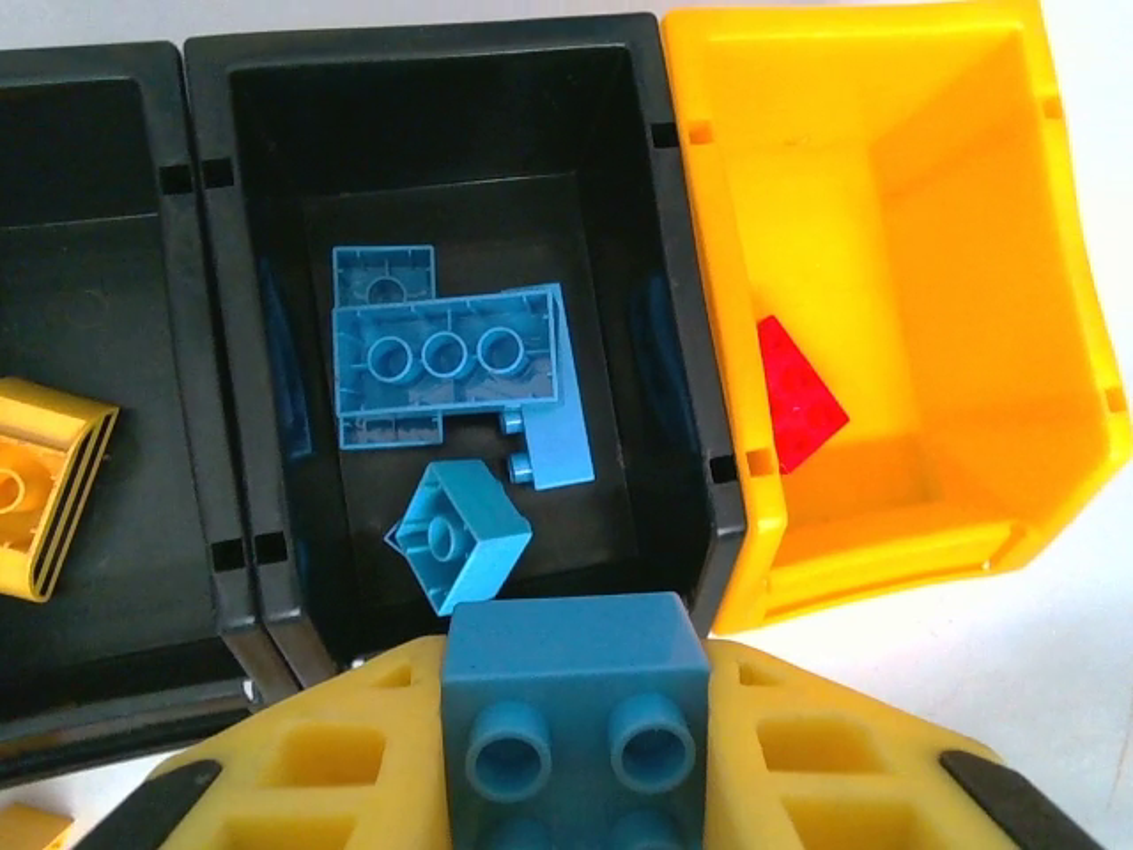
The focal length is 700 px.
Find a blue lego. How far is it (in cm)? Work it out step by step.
Pixel: (572, 698)
Edges: (443, 721), (707, 721)
Span in the image = 707 − 443 = 264 px
Actual span ≈ 2.7 cm
Distance = focal length × actual span ÷ span in the image = 700 × 2.7 ÷ 264 = 7.2 cm
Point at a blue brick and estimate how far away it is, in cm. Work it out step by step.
Pixel: (478, 353)
Edges: (335, 365), (554, 348)
Span in the image = √((554 − 335)² + (365 − 348)²) = 220 px
Actual span ≈ 6.2 cm
Distance = focal length × actual span ÷ span in the image = 700 × 6.2 ÷ 220 = 19.7 cm
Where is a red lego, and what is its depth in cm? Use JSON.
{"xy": [808, 415], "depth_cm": 24.3}
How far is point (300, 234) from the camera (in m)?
0.227
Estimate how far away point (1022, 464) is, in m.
0.227
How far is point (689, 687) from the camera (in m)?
0.073
